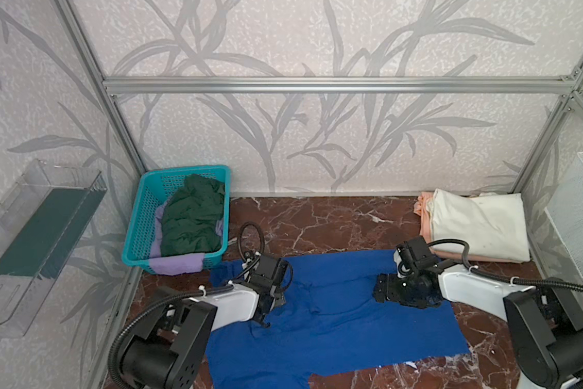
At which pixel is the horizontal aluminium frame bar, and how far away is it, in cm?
(534, 85), 96.6 cm
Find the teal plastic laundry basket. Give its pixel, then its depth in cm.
(153, 186), 117.7 cm
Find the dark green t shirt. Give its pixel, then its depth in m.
(191, 216), 1.087 m
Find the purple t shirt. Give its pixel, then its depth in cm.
(172, 265), 94.3 cm
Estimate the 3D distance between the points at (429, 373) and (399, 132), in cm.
66.2
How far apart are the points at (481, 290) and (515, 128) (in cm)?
70.3
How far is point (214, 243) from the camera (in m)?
1.055
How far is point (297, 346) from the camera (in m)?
0.920
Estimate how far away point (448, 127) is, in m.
1.100
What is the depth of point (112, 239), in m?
1.043
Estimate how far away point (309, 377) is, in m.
0.875
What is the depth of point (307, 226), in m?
1.165
